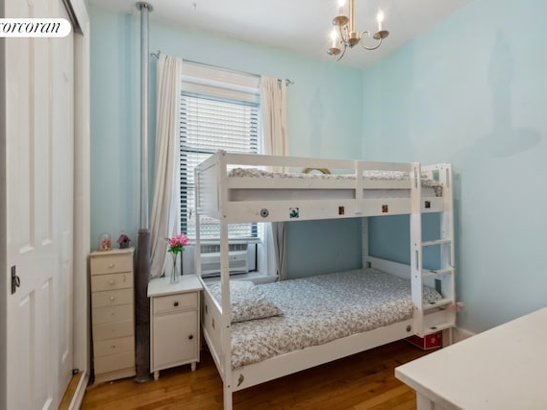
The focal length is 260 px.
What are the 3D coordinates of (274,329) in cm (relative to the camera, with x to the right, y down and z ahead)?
(1, 80, 168)

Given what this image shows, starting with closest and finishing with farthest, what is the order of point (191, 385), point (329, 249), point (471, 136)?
point (191, 385), point (471, 136), point (329, 249)

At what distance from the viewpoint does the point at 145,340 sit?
6.56ft

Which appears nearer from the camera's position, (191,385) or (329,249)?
(191,385)

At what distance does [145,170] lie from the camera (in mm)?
2205

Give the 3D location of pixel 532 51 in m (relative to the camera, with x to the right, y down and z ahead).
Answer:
(1.87, -1.11, 1.89)

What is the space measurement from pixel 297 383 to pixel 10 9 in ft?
8.43

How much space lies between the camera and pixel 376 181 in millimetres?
1933

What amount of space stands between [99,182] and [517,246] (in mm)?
3345

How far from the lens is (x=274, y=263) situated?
2.76 metres

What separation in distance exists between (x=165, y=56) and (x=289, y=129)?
1.37 m

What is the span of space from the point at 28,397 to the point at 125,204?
1.42m

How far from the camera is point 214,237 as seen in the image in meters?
2.62

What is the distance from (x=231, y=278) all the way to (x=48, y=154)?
1.79 metres

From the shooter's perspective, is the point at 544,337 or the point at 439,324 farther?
the point at 439,324

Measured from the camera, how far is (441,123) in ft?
8.14

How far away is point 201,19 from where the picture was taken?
2.36 metres

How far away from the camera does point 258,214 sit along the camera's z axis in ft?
5.15

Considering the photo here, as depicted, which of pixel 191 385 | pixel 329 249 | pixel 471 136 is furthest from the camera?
pixel 329 249

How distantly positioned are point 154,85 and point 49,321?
1950 millimetres

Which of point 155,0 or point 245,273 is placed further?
point 245,273

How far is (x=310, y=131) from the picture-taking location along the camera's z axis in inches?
119

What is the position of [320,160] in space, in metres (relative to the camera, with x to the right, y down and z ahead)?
(0.32, -0.30, 1.78)
